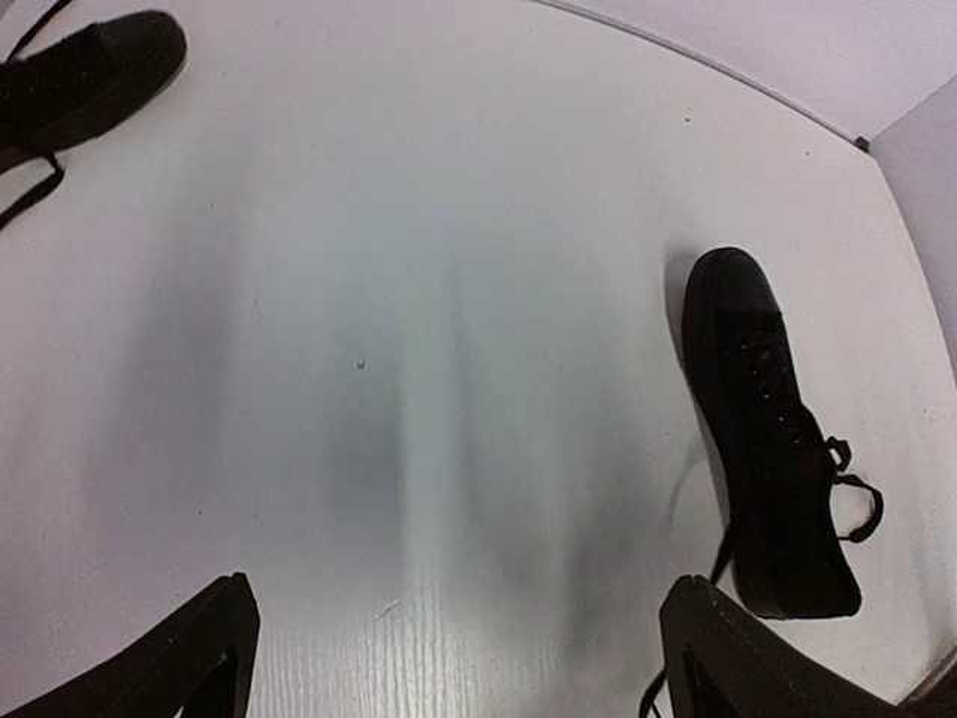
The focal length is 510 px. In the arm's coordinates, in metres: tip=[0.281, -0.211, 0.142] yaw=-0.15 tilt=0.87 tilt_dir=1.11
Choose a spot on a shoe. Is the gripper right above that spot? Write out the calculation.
Shoe: at (782, 470)
Spot straight below the gripper: (364, 567)
Gap right in the image ≈ 0.224 m
Gap up in the image ≈ 0.041 m
Image right, in the arm's axes = (cos(yaw), sin(yaw)) = (cos(-0.15), sin(-0.15)) = (0.989, -0.149)
Image up, in the arm's axes = (-sin(yaw), cos(yaw)) = (0.149, 0.989)
Move = gap right × image right + gap up × image up = 0.224 × (0.989, -0.149) + 0.041 × (0.149, 0.989) = (0.228, 0.007) m
New position = tip + move = (0.281, -0.211) + (0.228, 0.007) = (0.509, -0.204) m
Distance to move = √(0.228² + 0.007²) = 0.228 m
Lined up (within 0.02 m)? 0.228 ≥ 0.02, so no
